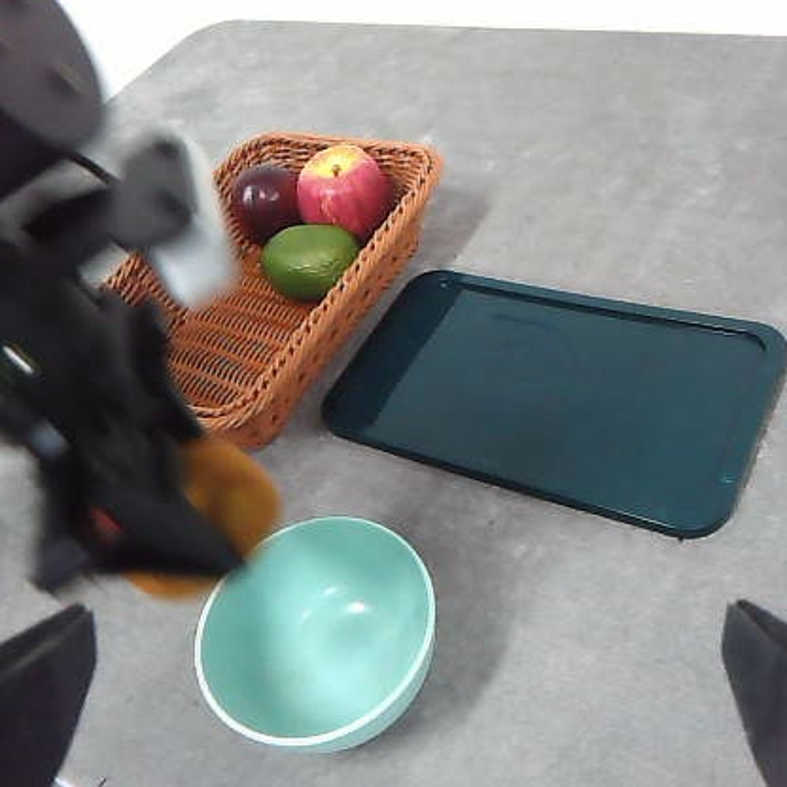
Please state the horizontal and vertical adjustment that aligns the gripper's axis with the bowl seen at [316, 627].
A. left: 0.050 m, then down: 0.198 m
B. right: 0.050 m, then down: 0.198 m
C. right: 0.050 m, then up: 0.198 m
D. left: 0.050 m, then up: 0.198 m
A.
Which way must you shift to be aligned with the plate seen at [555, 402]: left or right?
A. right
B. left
A.
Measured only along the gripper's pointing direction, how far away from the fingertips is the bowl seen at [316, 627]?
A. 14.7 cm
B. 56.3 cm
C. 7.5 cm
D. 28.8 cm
D.
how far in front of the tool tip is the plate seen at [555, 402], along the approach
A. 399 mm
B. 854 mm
A.
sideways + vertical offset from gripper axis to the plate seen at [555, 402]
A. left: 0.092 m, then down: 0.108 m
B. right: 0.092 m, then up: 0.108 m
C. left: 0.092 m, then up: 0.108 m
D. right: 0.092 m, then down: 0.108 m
D.
